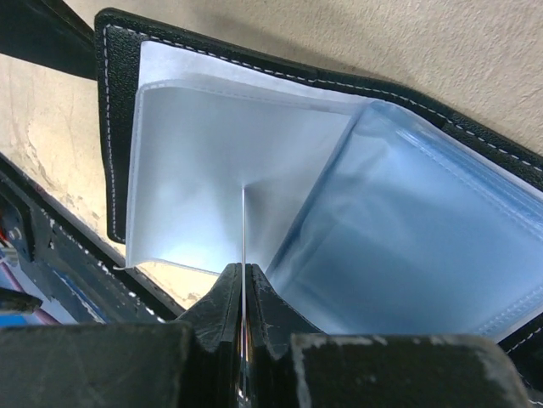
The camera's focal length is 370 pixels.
Input: What's the straight distance from the spot at (245,211) over to the spot at (470,156)? In inches, please. Roughly is fine. Return JSON.
Output: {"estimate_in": 3}
Input: How far is it from the spot at (221,192) over to the spot at (380,213)? In inches, please. Roughly is fine. Return JSON.
Output: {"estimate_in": 2}
Input: What is the depth value of the spot at (221,192)? In inches, please. Roughly is fine. Return JSON.
Output: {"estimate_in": 5}
Input: depth of the spot at (380,213)
In inches, please. Roughly is fine. Return JSON.
Output: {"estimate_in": 5}
Input: Is the spot at (475,110) in front of the spot at (245,211), as seen from the camera? Return JSON.
Output: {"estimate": true}
